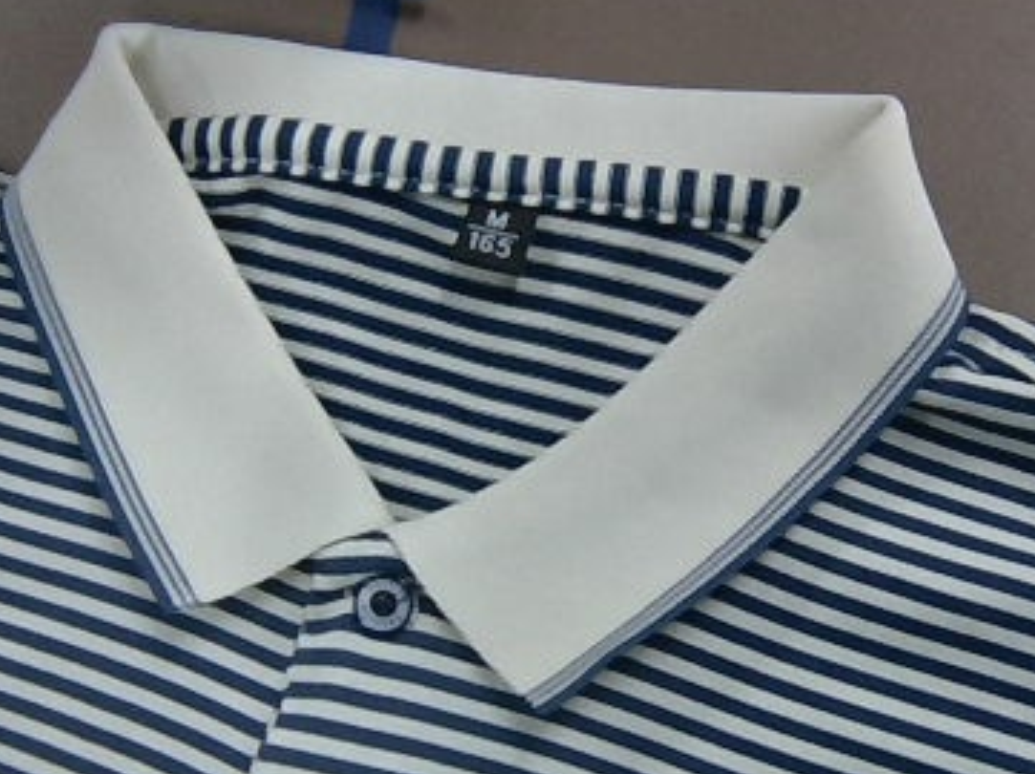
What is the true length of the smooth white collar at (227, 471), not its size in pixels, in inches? 6.4 in
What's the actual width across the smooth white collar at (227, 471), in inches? 4.3 in
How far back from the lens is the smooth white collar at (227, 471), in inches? 10.0 in
